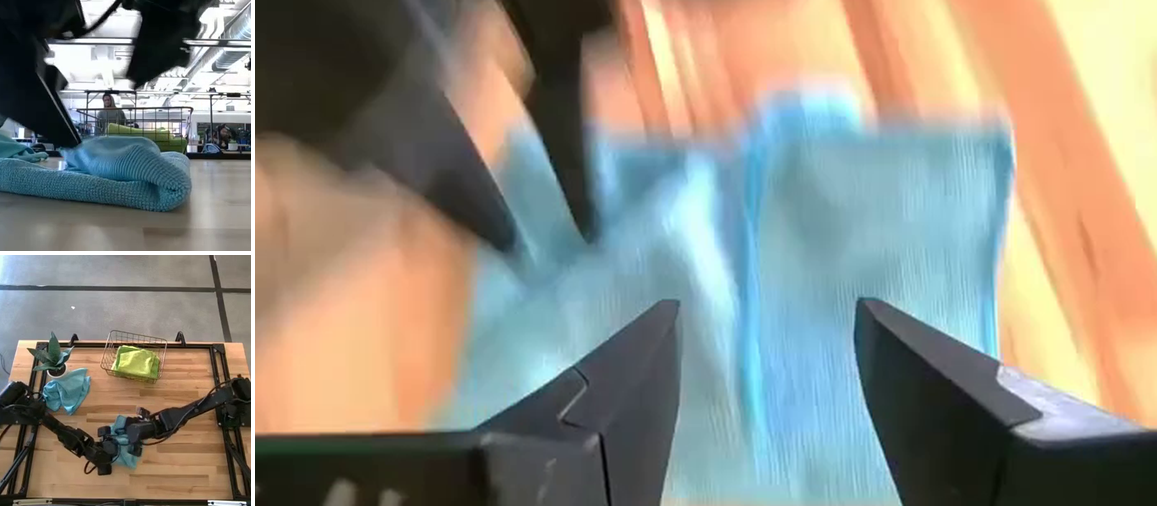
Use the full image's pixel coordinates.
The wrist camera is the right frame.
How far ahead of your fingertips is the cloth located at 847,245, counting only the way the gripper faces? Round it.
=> The cloth located at 847,245 is 11 cm ahead.
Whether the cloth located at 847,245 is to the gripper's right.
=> yes
